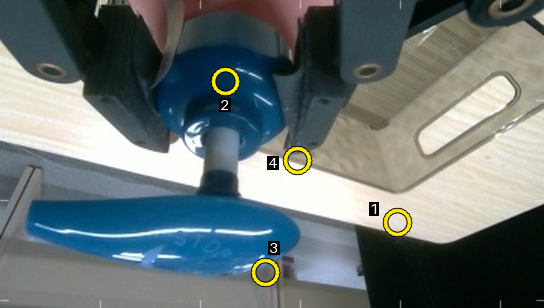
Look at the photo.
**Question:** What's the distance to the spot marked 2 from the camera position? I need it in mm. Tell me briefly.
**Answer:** Close to 66mm.

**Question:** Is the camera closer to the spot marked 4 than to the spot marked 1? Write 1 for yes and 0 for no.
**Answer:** 1

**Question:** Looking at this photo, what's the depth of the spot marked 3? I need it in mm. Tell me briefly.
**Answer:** Around 1733mm.

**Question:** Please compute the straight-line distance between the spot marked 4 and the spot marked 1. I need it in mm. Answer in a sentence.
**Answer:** They're about 342mm apart.

